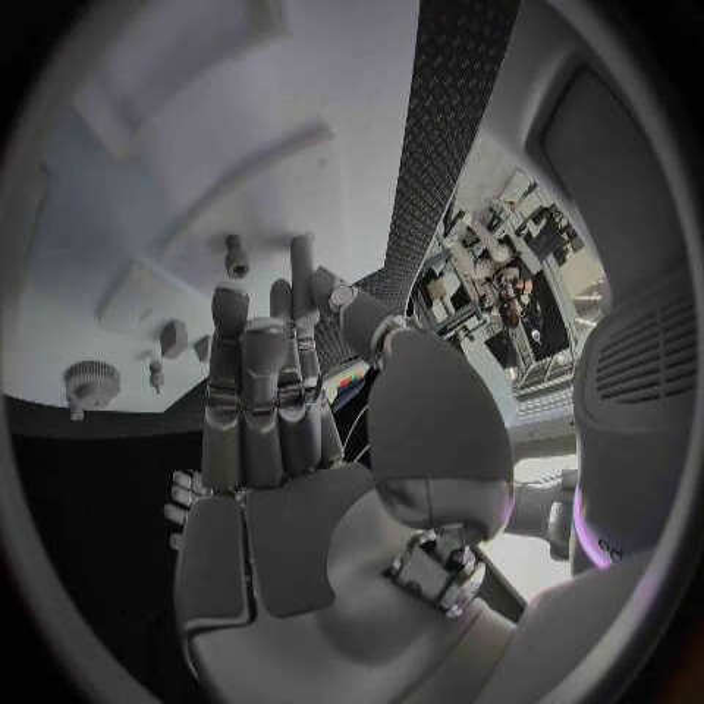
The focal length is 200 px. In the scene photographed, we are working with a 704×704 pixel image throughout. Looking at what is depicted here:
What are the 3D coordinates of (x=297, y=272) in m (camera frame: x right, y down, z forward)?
(-0.032, -0.039, 0.117)

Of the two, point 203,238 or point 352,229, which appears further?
point 352,229

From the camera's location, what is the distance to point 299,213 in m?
0.110

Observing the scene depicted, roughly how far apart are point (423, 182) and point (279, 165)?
129 millimetres

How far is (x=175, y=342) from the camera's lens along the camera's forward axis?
0.365 feet

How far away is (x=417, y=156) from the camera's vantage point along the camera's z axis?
0.116 metres

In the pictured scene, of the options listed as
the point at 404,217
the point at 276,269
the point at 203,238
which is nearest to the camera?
the point at 203,238

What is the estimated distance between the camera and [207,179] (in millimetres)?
65

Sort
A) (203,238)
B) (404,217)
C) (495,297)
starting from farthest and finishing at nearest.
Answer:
(495,297) → (404,217) → (203,238)

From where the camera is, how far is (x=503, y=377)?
9.575ft

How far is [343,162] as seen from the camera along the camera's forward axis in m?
0.096

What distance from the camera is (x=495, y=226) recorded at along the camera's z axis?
67.92 inches

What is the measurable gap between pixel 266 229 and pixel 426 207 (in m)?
0.163

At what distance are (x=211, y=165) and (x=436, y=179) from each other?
17.7 cm

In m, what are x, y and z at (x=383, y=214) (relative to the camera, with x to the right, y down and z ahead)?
(0.032, -0.095, 0.155)

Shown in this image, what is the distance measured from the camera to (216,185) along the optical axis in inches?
2.75

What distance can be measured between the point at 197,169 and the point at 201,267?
5.3 cm

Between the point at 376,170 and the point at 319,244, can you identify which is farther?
the point at 319,244

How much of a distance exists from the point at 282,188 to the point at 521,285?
107.75 inches

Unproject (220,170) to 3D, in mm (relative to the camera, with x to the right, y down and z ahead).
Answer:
(-60, -68, 66)

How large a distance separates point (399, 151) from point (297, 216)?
78mm

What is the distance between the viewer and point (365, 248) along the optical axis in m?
0.185
